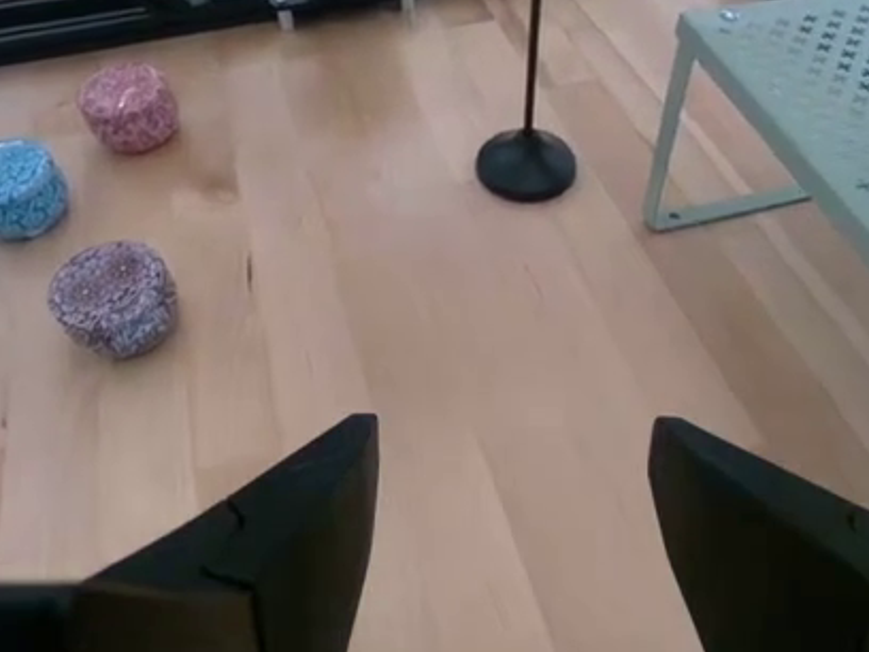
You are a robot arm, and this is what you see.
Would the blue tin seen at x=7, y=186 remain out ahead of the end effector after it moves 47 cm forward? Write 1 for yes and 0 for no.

0

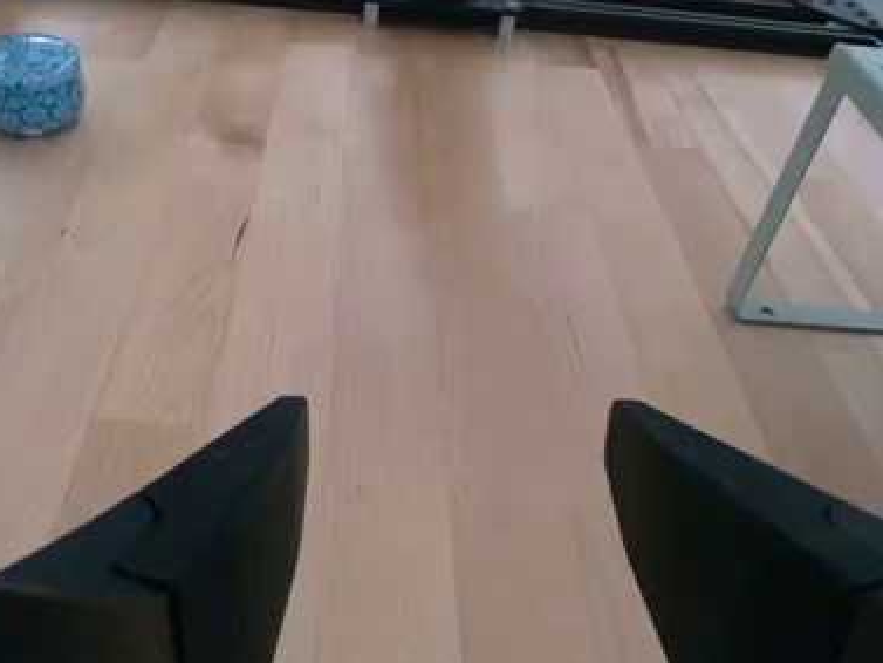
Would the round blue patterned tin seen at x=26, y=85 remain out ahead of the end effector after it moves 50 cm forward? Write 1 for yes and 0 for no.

0

